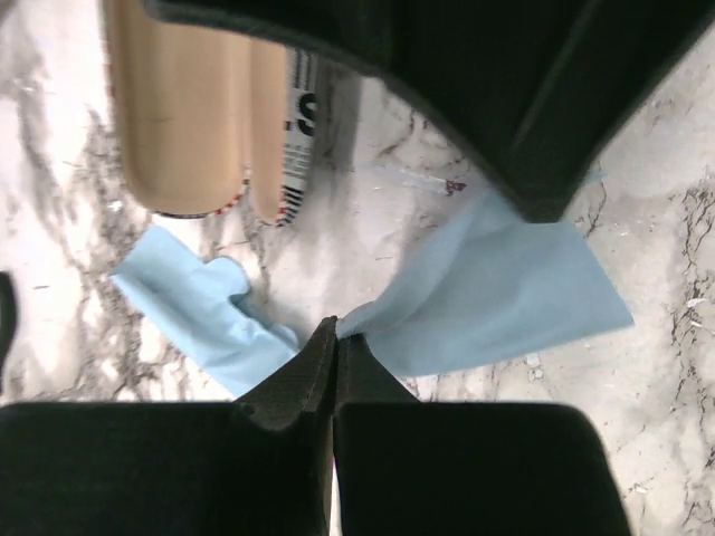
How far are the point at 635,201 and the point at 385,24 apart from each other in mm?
150

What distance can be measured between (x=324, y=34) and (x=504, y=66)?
0.043 meters

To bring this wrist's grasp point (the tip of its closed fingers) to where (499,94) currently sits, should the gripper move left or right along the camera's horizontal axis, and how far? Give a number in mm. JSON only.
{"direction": "right", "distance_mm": 39}

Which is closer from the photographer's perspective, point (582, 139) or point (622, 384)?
point (582, 139)

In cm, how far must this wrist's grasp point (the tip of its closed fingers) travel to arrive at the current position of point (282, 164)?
6.8

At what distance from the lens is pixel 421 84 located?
0.091m

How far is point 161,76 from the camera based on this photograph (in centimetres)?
20.1

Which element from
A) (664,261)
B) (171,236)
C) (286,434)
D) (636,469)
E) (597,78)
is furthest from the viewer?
(171,236)

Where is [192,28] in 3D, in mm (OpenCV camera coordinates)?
(-80, -116, 205)

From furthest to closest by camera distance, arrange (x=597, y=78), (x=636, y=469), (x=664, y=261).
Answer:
(x=636, y=469) > (x=664, y=261) > (x=597, y=78)

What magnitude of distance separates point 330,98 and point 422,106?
12.5cm

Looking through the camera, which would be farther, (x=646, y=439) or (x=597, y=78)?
(x=646, y=439)

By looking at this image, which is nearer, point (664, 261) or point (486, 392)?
point (664, 261)

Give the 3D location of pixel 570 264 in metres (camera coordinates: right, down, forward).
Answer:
(0.089, -0.004, 0.186)

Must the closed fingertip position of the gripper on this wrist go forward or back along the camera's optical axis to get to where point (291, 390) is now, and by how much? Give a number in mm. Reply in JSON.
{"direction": "back", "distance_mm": 63}

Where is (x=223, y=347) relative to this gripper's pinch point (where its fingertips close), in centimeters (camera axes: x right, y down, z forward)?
(-6.7, 2.1, 8.7)

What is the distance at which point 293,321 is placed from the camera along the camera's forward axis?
242mm

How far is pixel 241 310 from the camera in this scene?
235 mm

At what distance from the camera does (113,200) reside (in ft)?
0.849

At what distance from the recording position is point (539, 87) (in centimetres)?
10.1

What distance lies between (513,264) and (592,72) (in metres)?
0.093

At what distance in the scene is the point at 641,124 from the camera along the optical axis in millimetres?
174

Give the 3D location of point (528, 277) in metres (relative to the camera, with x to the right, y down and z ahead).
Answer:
(0.071, 0.002, 0.184)

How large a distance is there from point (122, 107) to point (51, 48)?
0.111 meters

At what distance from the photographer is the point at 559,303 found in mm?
188

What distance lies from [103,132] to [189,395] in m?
0.166

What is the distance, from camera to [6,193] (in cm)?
28.3
